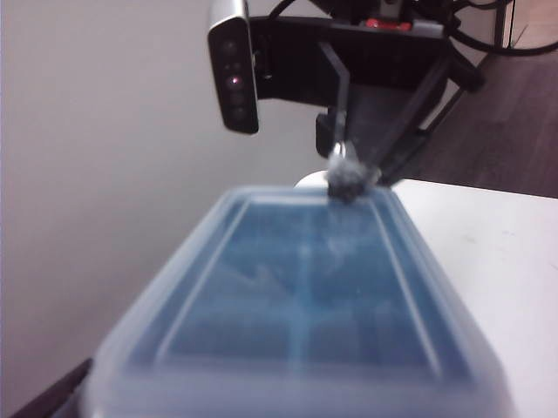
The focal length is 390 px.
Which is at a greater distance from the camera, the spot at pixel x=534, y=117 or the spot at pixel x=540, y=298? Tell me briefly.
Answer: The spot at pixel x=534, y=117, I'd say.
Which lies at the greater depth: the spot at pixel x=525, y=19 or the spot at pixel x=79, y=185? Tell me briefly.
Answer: The spot at pixel x=525, y=19 is farther.
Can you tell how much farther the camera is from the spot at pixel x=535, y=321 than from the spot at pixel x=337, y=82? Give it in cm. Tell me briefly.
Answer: The gap is 16.9 cm.
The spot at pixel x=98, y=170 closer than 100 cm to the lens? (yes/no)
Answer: yes
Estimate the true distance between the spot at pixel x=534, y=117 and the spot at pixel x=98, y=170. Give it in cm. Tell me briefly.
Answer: roughly 205.7 cm
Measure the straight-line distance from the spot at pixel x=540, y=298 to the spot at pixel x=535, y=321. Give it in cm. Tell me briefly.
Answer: They're about 3.0 cm apart.
